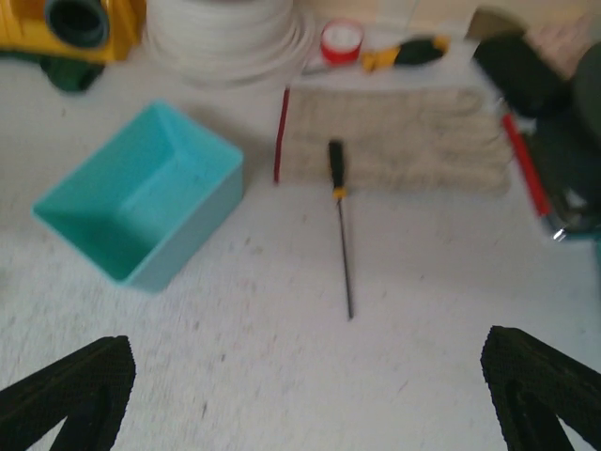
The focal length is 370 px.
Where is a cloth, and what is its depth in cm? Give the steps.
Position in the image: (423, 138)
Edge pixels: (280, 133), (506, 141)
Span in pixels = sqrt((506 - 280)^2 + (141 - 133)^2) = 226 px
Real span ≈ 24.3 cm
Depth = focal length * real span / span in pixels = 370 * 24.3 / 226 = 39.8 cm
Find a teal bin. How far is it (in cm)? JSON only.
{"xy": [143, 204], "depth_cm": 36.4}
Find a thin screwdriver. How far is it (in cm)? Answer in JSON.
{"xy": [336, 149], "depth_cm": 36.2}
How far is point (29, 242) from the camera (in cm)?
34.6
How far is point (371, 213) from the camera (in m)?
0.37
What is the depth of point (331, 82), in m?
0.44
